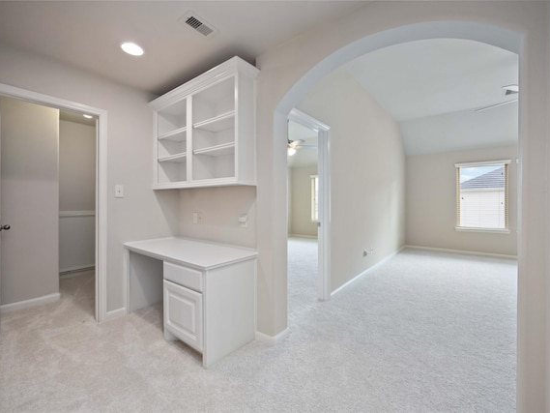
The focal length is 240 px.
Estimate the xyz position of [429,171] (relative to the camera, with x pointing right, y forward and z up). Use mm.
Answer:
(3849, 6066, 867)

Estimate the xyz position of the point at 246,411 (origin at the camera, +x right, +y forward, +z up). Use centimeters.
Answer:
(-16, 138, -115)

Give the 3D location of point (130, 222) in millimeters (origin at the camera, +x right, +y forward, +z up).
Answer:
(-1537, 2625, -175)

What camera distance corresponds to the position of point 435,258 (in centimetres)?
509

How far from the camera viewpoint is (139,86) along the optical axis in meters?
2.63

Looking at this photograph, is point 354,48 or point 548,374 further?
point 354,48

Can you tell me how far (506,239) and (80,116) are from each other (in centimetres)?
832

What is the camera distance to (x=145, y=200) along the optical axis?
108 inches

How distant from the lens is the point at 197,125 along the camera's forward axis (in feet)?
7.47

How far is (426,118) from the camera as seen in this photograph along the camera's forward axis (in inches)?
208

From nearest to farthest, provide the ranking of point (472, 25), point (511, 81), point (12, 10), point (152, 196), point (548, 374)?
point (548, 374), point (472, 25), point (12, 10), point (152, 196), point (511, 81)

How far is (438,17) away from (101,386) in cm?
297

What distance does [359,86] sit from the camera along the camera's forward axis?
383cm

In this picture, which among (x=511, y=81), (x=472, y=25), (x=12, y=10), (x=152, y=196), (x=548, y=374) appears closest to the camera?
(x=548, y=374)

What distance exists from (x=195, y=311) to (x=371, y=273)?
3183 millimetres

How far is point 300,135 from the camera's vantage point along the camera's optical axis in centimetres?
650

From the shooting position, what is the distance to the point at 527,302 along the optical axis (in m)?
1.16

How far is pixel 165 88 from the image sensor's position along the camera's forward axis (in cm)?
270

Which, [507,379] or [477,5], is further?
[507,379]

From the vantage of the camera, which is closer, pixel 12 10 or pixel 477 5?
pixel 477 5

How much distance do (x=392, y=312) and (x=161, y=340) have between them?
7.53 ft

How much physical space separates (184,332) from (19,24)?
2.49 meters

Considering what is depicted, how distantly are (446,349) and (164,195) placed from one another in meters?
3.12
